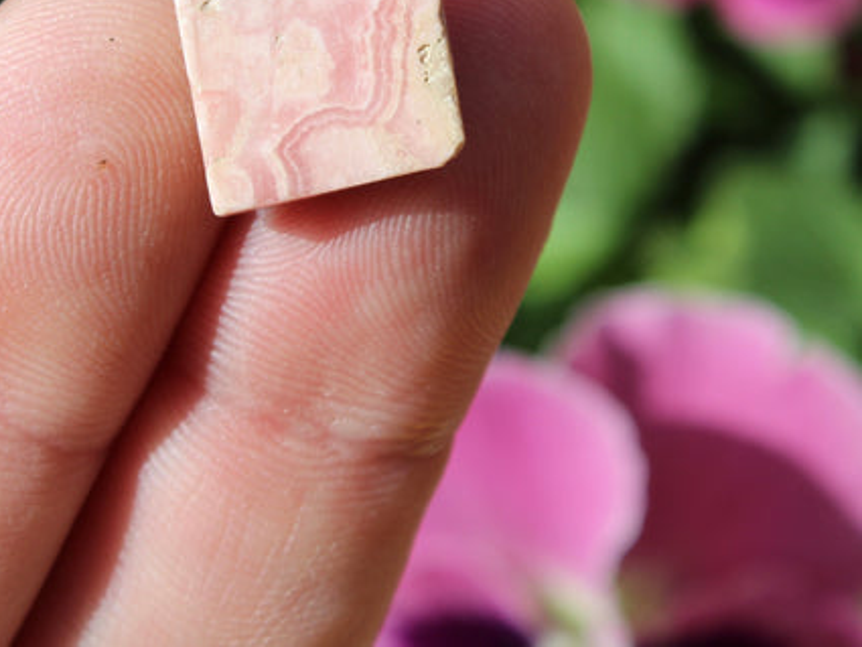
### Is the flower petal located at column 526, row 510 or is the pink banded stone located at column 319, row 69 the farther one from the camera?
flower petal

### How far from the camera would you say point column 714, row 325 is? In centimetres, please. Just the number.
17.8

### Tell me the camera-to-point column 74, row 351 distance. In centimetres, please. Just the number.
15.9

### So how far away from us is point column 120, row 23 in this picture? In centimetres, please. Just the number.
15.7

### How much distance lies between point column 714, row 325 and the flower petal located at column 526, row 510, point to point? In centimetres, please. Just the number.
1.9

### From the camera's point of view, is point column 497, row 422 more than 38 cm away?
no

